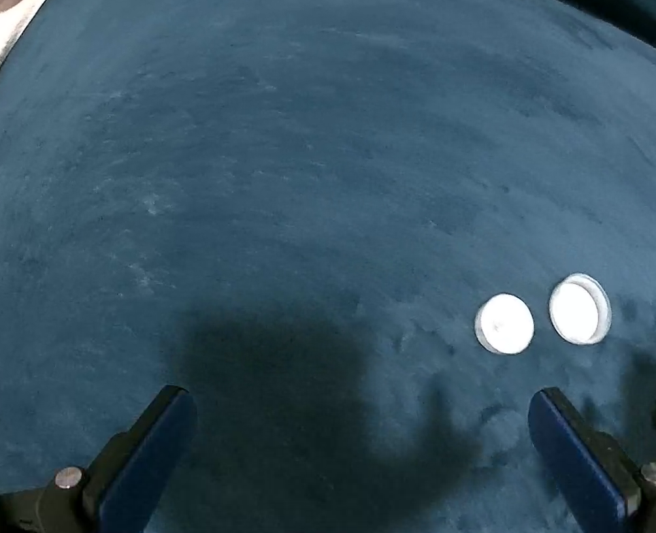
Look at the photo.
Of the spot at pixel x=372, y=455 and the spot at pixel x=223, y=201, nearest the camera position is the spot at pixel x=372, y=455.
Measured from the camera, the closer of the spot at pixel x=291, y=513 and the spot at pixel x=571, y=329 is the spot at pixel x=291, y=513.
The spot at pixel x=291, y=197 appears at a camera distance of 206 mm.
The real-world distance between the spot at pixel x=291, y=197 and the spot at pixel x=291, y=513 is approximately 152 mm.
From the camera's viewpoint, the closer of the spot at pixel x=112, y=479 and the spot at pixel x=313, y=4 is the spot at pixel x=112, y=479.
